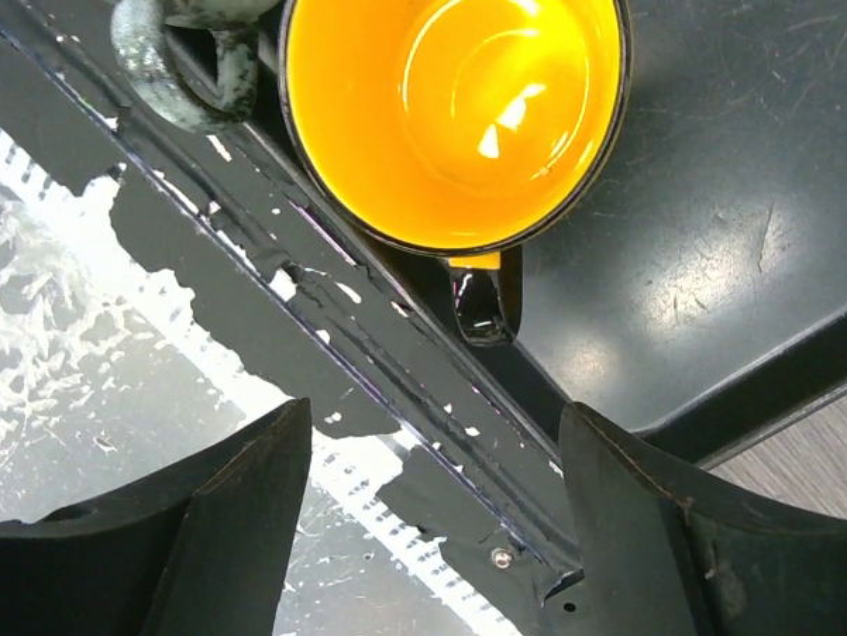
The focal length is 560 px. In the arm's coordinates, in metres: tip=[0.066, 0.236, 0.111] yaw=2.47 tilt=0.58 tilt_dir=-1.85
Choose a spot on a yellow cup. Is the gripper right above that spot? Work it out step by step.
Yellow cup: at (454, 123)
Spot straight below the gripper: (495, 308)
Gap right in the image ≈ -0.015 m
Gap up in the image ≈ 0.075 m
Image right, in the arm's axes = (cos(yaw), sin(yaw)) = (cos(2.47), sin(2.47)) = (-0.783, 0.622)
Image up, in the arm's axes = (-sin(yaw), cos(yaw)) = (-0.622, -0.783)
Move = gap right * image right + gap up * image up = -0.015 * (-0.783, 0.622) + 0.075 * (-0.622, -0.783) = (-0.035, -0.068) m
Target = tip + move = (0.066, 0.236) + (-0.035, -0.068) = (0.031, 0.168) m
Length of the move = sqrt((-0.035)^2 + (-0.068)^2) = 0.076 m
Lined up (within 0.02 m)? 0.076 >= 0.02, so no
